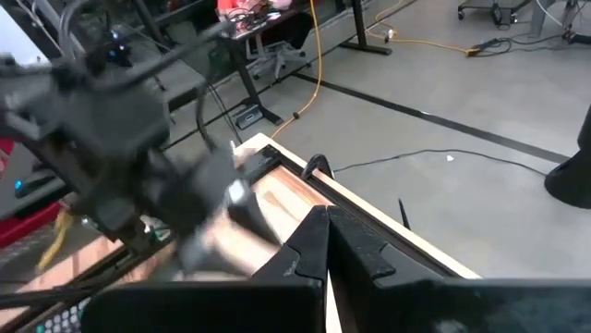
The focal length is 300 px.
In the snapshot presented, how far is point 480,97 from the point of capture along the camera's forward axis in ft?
7.21

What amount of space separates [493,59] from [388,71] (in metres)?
0.87

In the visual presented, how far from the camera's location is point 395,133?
216.2 cm

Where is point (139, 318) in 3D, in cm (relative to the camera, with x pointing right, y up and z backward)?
(-1.9, -1.8, -3.5)

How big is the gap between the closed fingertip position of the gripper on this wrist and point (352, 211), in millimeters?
495

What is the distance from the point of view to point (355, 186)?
1887 millimetres

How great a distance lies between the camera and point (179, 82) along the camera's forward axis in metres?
1.06

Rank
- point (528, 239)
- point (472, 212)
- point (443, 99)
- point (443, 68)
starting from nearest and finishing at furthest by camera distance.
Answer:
point (528, 239) → point (472, 212) → point (443, 99) → point (443, 68)

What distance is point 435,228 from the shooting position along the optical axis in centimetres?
150.9

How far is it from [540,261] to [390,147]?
3.436 ft

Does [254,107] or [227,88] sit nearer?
[254,107]

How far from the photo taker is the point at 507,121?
6.360 feet

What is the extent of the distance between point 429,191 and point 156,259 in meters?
1.48

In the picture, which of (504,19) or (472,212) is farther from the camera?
(504,19)

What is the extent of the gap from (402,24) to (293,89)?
1690mm

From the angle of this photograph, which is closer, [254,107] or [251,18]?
[251,18]

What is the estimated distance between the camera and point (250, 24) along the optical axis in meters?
2.31

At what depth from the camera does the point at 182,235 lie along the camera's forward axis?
10.37 inches

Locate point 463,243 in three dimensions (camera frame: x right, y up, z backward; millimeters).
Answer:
(766, -359, -1410)

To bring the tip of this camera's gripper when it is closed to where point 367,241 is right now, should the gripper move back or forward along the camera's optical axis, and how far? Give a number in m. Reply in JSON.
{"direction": "back", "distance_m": 0.034}

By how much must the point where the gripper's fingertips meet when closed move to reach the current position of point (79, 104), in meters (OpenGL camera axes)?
(-0.158, 0.061, -0.089)

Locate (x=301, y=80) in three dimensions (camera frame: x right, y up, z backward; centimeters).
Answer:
(1.0, 95.1, -327.6)

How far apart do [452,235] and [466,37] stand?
7.851ft

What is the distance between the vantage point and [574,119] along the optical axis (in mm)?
1786

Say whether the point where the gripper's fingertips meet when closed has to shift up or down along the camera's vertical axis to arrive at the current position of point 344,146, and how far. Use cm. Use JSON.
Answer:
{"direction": "up", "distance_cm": 17.2}

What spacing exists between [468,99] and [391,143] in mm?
712

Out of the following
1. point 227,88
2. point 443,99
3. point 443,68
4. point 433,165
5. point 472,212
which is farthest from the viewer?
point 227,88
